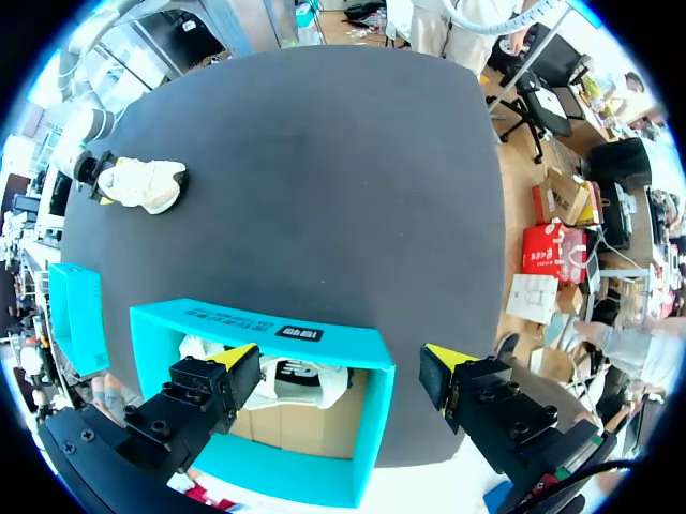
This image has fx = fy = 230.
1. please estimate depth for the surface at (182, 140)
37.6 cm.
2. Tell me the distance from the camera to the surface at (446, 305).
The depth is 34.3 cm.
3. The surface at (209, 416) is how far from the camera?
The depth is 5.3 cm.
